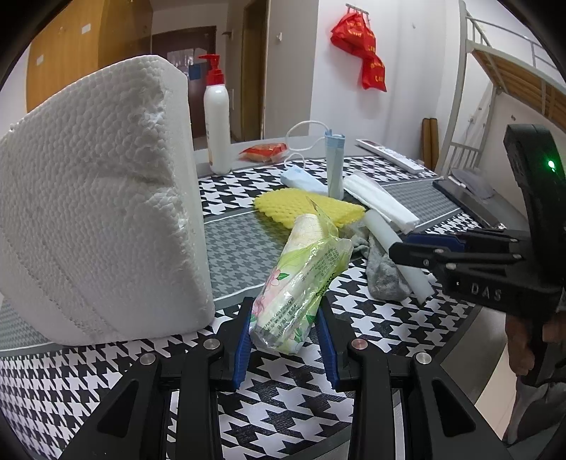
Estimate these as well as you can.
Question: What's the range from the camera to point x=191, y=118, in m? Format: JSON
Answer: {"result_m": 2.92}

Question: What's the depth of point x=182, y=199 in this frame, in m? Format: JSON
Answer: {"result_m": 0.09}

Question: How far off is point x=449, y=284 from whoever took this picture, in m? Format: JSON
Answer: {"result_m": 0.10}

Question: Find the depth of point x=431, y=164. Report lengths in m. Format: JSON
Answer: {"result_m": 1.86}

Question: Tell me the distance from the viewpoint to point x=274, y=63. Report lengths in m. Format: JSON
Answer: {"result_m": 1.34}

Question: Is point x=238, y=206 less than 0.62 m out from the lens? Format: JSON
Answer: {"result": true}

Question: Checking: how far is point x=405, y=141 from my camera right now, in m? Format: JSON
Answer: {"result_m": 1.69}

